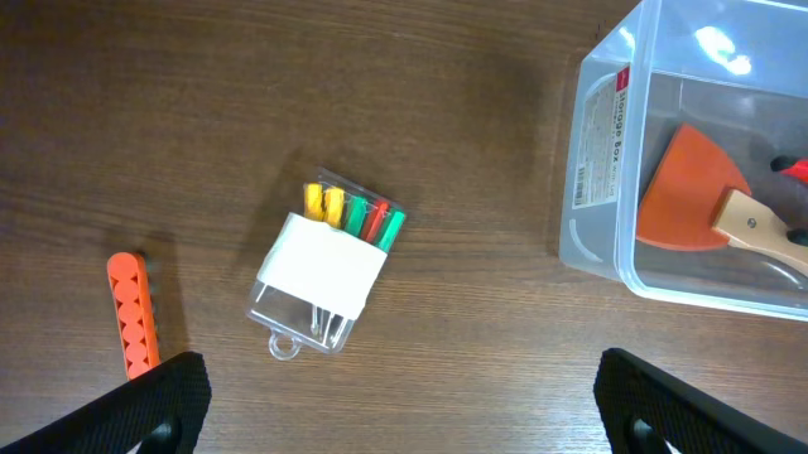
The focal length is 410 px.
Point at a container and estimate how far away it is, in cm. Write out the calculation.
Location: (326, 257)
Edge pixels: (276, 357), (361, 187)
Span in the image = sqrt((361 - 276)**2 + (357 - 187)**2) = 190 px
Physical span ~ 13.5 cm
Distance = focal length * physical span / span in the image = 410 * 13.5 / 190 = 29.1 cm
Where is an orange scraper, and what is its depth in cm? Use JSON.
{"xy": [702, 215], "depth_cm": 31.1}
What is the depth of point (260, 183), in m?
0.292
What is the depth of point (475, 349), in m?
0.302
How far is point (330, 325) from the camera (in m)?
0.275
